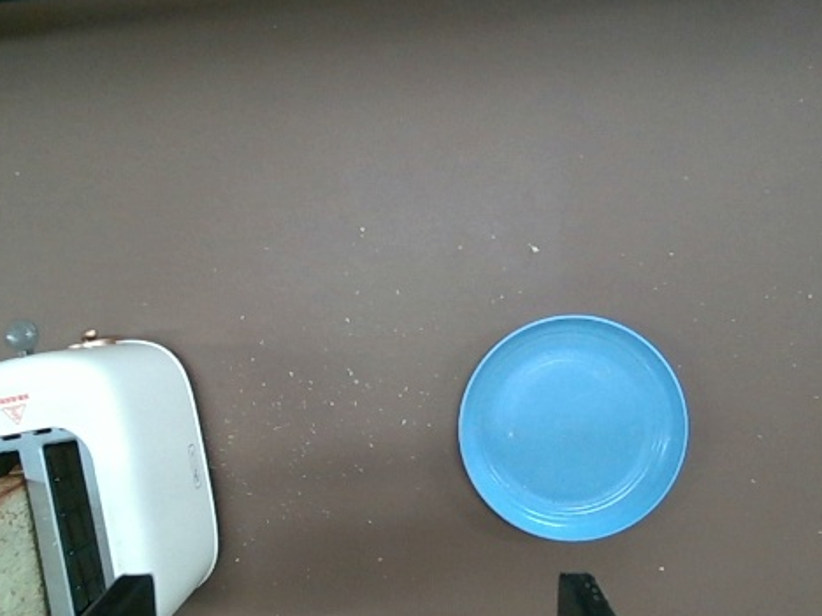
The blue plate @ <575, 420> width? 0.197 m.
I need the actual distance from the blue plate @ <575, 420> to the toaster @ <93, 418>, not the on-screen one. 0.391 m.
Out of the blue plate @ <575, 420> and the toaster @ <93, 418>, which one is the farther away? The blue plate.
